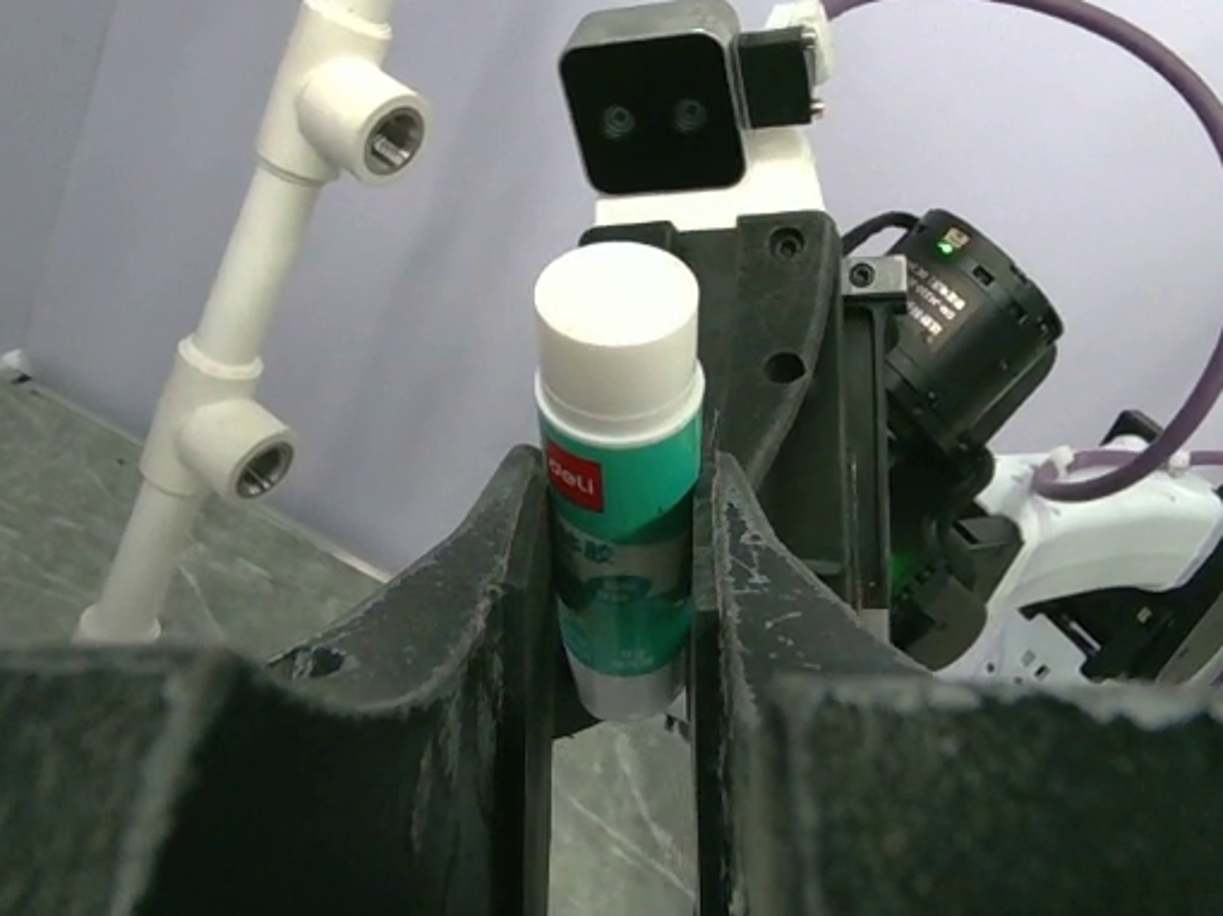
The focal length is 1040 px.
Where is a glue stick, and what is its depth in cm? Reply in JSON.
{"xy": [617, 291], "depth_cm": 10.9}
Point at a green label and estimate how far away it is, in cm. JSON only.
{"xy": [617, 485], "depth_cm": 11.4}
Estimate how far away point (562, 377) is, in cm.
10.9
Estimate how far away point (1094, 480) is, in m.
0.436
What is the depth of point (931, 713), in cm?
3.3
